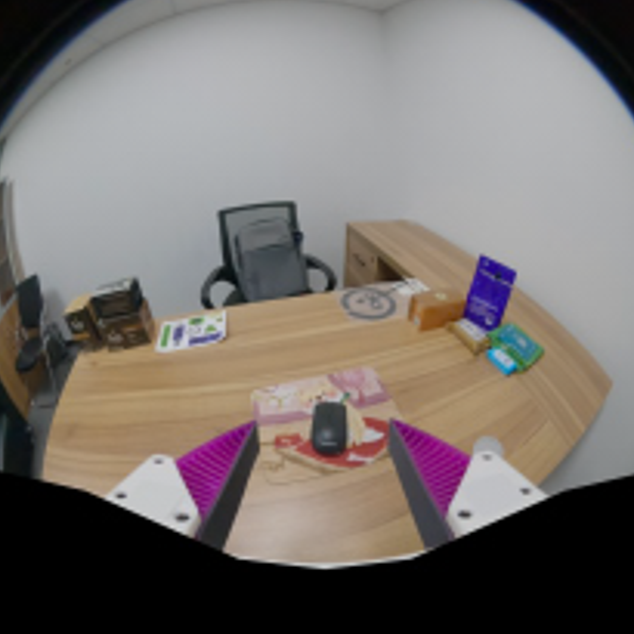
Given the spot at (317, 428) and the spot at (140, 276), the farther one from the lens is the spot at (140, 276).
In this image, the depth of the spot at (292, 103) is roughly 1.31 metres.
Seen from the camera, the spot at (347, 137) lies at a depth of 1.52 metres.
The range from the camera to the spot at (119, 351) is 0.59 metres.
